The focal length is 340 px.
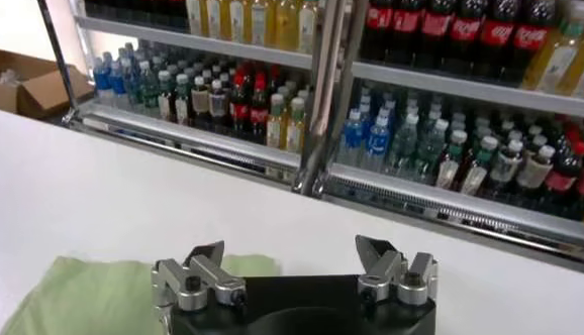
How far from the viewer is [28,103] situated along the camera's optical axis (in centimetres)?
177.6

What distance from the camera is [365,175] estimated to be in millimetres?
1059

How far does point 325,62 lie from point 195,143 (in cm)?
55.2

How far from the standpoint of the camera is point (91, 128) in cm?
125.9

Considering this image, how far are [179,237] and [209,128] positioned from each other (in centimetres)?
97.0

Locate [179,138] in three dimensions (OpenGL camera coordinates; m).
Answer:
(-0.396, 0.101, -1.168)

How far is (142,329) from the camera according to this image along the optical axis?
8.45 inches

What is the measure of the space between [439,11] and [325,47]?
11.32 inches

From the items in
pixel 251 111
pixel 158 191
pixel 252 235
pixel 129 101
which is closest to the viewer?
pixel 252 235

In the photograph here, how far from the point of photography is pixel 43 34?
2045mm

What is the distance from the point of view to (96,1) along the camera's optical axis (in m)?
1.12

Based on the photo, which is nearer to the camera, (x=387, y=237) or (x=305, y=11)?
(x=387, y=237)

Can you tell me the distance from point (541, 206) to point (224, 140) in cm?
98.1

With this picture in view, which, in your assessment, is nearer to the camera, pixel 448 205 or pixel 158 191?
pixel 158 191

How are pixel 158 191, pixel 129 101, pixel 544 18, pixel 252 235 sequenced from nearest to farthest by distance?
pixel 252 235
pixel 158 191
pixel 544 18
pixel 129 101

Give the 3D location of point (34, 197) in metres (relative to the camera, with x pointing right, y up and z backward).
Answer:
(-0.242, -0.028, -0.306)

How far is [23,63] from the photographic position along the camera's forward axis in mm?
2085

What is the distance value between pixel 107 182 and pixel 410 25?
811 millimetres

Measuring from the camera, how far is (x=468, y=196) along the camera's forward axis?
1000 millimetres

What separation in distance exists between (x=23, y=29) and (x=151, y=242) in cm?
258.8

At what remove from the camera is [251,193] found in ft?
1.10

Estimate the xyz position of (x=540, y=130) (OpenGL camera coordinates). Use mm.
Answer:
(715, 106, -979)

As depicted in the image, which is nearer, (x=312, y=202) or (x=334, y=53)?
(x=312, y=202)
